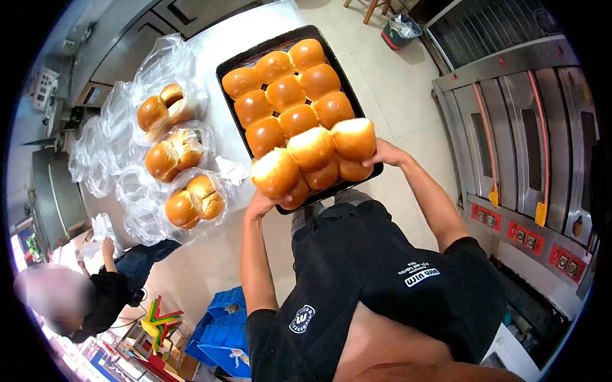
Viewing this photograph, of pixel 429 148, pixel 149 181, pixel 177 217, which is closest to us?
pixel 177 217

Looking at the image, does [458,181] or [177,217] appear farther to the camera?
[458,181]

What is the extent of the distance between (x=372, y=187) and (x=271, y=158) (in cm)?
96.0

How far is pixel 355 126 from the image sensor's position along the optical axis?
1.513 ft

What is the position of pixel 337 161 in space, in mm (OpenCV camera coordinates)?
(92, -81, 570)

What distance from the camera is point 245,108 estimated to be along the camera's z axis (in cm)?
54.4

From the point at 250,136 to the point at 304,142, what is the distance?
0.213 metres

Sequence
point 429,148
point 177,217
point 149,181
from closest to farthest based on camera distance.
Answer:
point 177,217
point 149,181
point 429,148

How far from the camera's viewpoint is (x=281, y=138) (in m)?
0.574

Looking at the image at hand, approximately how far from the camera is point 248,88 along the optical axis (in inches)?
21.65

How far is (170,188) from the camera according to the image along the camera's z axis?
1.848 feet

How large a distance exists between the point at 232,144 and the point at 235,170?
10.0 cm

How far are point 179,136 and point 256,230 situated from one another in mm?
401

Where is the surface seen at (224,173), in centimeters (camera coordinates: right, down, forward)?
(-29.9, -5.7, 66.8)

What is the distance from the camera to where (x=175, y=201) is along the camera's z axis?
1.706 ft

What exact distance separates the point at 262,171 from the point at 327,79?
1.151 feet

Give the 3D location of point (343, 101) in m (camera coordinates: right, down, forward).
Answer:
(0.116, -0.274, 0.559)

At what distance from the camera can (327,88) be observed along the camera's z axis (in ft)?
1.795

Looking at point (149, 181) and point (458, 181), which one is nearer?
point (149, 181)

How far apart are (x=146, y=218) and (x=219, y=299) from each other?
1226 millimetres

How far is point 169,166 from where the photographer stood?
522 mm

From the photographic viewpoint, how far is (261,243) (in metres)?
0.521
